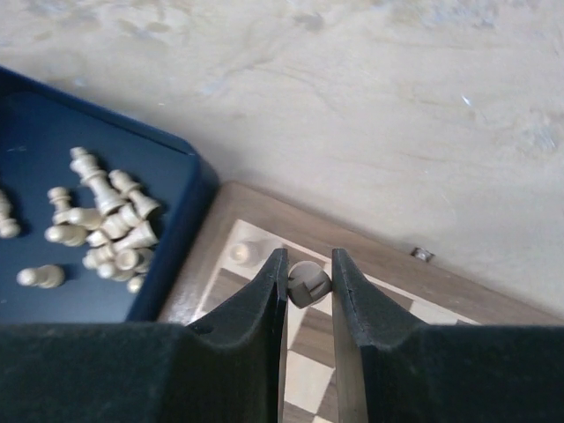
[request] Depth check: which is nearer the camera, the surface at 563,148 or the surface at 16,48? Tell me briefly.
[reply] It looks like the surface at 563,148 is nearer.
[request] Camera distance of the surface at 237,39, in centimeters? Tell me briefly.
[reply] Around 30.2cm.
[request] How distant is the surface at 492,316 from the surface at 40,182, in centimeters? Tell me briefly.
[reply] Just about 32.9cm.
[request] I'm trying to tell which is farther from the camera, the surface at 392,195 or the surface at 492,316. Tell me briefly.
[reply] Looks like the surface at 392,195.
